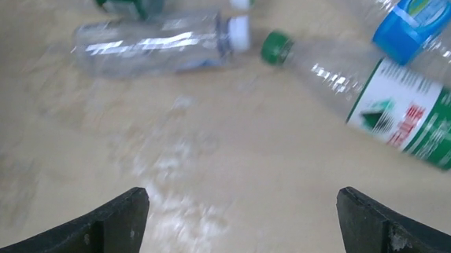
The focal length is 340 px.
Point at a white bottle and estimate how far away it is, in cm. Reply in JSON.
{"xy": [430, 122], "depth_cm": 26.0}
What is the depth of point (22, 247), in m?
0.085
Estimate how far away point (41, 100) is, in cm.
39.6
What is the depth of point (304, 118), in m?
0.339
